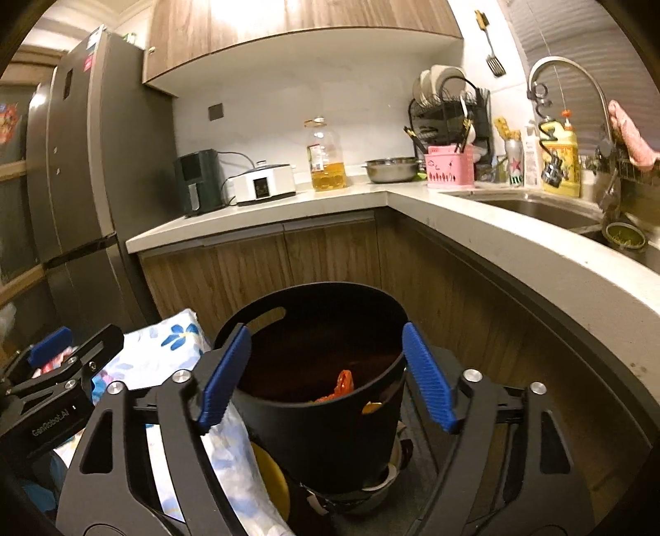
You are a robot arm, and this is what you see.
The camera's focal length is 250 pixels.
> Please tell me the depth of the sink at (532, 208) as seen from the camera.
~0.55 m.
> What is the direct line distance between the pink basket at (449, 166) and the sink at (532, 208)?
~0.30 m.
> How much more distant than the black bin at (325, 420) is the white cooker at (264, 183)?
~0.77 m.
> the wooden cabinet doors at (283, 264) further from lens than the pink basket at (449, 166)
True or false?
True.
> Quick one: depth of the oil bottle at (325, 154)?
~1.01 m.
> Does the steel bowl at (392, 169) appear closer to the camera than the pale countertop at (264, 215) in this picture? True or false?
False.
